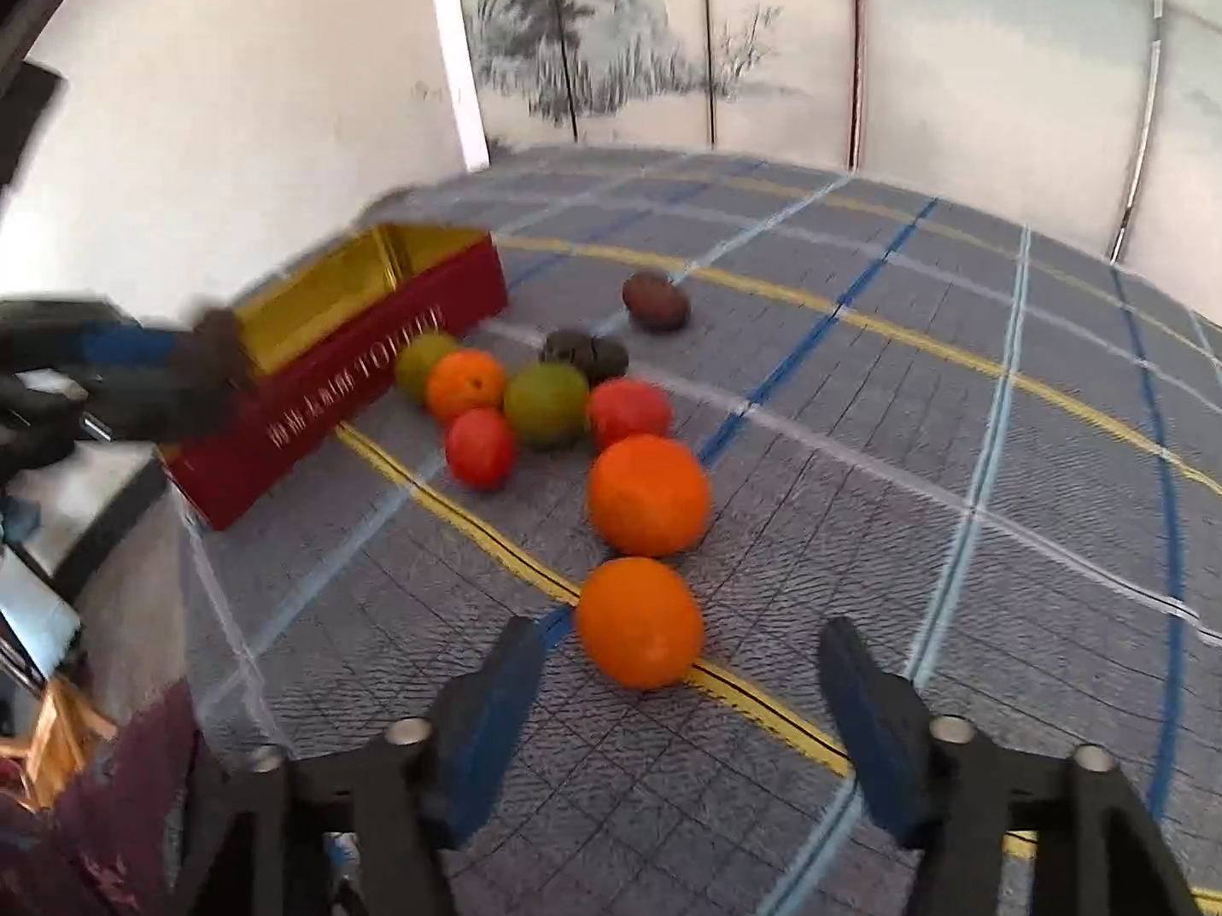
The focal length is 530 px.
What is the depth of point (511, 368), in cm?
26.2
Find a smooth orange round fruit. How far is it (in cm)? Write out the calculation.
Location: (638, 617)
Opposite edges: (608, 561), (669, 683)
Size in the image = sqrt((669 - 608)^2 + (683 - 561)^2) = 136 px
Physical size: about 3.7 cm
Depth = focal length * physical size / size in the image = 530 * 3.7 / 136 = 14.4 cm
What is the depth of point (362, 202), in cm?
137.0
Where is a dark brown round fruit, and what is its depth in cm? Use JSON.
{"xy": [657, 305], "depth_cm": 26.0}
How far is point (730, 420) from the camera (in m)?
0.22
